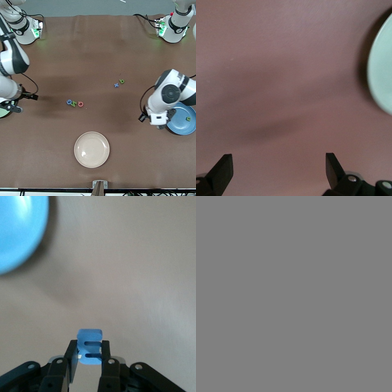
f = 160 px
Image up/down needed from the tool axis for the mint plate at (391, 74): up
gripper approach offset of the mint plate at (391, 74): 11.2 cm
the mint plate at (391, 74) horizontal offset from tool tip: right by 18.4 cm
